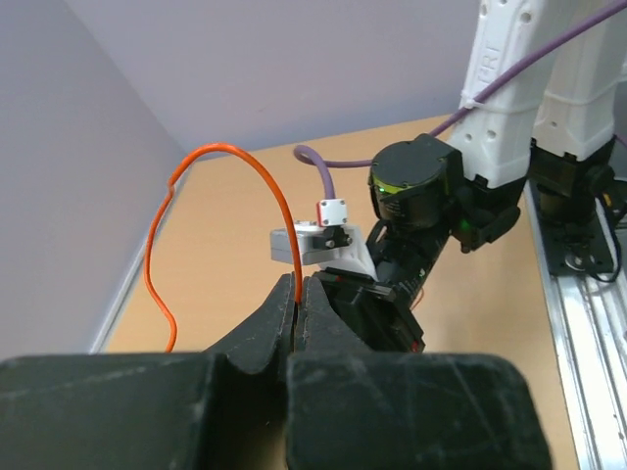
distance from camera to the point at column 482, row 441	0.030m
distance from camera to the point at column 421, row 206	0.300m
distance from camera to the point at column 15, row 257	0.589m
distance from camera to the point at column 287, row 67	0.742m
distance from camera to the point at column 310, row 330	0.090m
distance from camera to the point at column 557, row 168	0.426m
